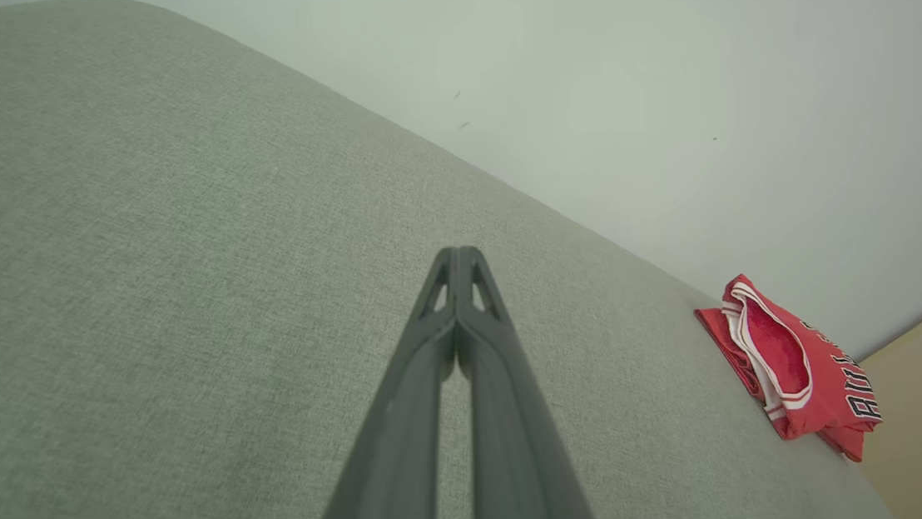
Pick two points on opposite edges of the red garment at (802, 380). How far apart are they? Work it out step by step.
True span ≈ 25.2 cm
Edge pixels: (726, 289), (861, 451)
Apparent span = sqrt((861 - 726)^2 + (451 - 289)^2) = 211 px
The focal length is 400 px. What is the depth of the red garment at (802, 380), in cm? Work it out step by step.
Depth = focal length * true span / apparent span = 400 * 25.2 / 211 = 47.8 cm
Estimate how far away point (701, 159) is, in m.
0.66
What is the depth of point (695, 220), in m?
0.73
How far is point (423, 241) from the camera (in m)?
0.30
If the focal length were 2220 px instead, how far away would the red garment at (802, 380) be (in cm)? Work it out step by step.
Depth = focal length * true span / apparent span = 2220 * 25.2 / 211 = 265.1 cm
